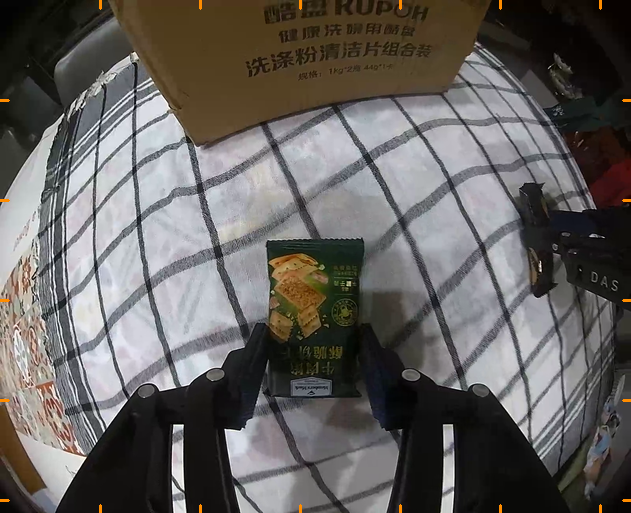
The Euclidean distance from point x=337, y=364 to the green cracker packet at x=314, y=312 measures 2.8 cm.
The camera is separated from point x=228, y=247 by 14.5 cm.
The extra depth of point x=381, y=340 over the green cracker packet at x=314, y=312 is 2.0 cm.
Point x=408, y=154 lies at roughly 15.4 cm from the camera.
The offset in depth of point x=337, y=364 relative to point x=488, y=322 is -2.5 cm.
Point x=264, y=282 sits 14.2 cm from the camera.
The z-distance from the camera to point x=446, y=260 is 14.3 cm.
